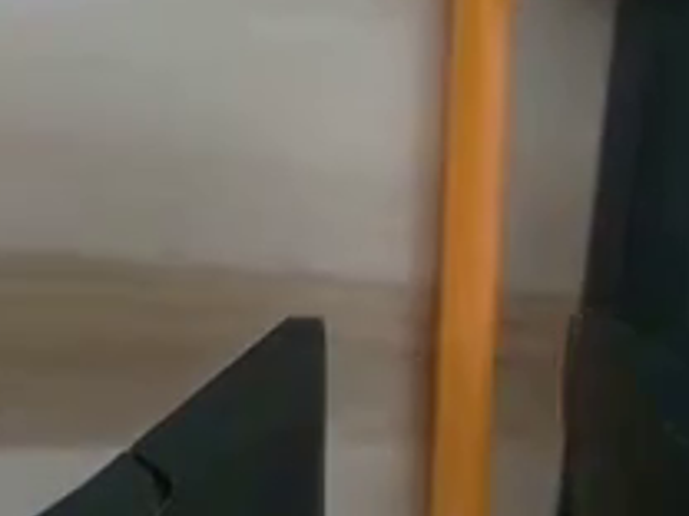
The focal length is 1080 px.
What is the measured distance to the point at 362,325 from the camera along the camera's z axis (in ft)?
0.439

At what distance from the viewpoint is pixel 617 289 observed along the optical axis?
0.144 meters

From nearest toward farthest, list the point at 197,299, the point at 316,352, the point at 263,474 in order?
the point at 263,474
the point at 316,352
the point at 197,299

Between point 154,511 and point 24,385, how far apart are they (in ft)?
0.174

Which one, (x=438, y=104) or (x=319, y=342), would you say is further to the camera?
(x=438, y=104)

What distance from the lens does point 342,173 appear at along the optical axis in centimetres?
13.1

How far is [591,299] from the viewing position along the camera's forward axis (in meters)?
0.147

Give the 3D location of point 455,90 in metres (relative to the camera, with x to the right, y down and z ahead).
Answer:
(0.014, -0.021, 0.132)

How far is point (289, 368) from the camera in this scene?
0.305 ft

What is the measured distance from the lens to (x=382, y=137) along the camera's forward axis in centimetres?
13.2

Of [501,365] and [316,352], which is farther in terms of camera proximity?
[501,365]

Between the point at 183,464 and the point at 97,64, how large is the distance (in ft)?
0.184

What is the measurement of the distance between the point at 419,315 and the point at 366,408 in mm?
13

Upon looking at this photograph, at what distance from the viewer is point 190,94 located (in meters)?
0.120

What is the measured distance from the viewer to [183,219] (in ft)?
0.400

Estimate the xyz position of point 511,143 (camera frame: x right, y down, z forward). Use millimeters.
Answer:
(22, -15, 140)

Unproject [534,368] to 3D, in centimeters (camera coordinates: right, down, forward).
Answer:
(2.6, 1.5, 14.6)

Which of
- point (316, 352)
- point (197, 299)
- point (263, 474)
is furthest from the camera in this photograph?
point (197, 299)

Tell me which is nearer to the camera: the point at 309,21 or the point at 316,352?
the point at 316,352

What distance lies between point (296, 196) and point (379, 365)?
2.4 centimetres

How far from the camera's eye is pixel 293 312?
0.130m

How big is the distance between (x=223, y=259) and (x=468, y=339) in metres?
0.032
